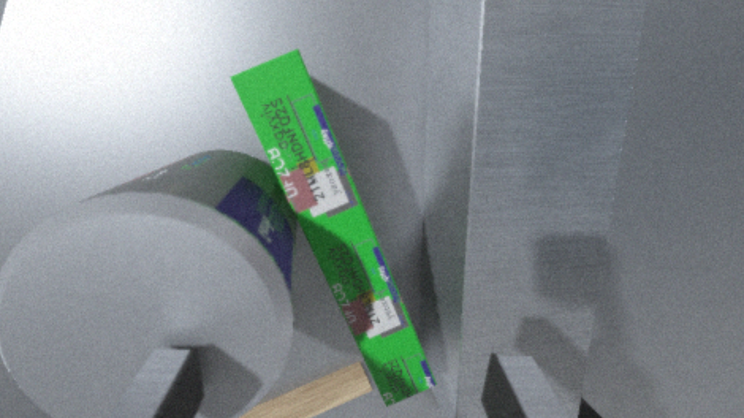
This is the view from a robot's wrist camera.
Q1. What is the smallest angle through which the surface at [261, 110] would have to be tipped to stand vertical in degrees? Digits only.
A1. 90

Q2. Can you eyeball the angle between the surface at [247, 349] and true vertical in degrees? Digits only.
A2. 90

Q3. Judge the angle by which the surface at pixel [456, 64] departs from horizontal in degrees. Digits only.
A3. 90

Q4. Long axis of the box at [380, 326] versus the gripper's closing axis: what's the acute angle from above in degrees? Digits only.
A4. 66

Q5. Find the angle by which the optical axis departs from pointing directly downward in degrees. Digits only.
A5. 18

